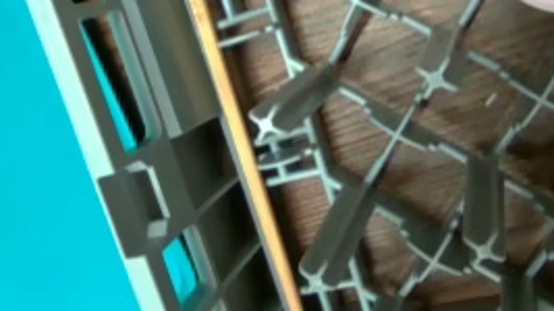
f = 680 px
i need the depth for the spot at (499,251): 22 cm or so.
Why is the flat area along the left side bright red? It isn't red; it's bright blue.
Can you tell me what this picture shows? It's a blurry close-up of grey plastic parts joined by thin rods over a dark wood-grain surface, beside a grey piece with rectangular openings and a bright blue area on the left.
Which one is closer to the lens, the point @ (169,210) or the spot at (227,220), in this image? The point @ (169,210).
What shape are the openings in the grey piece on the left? Roughly rectangular
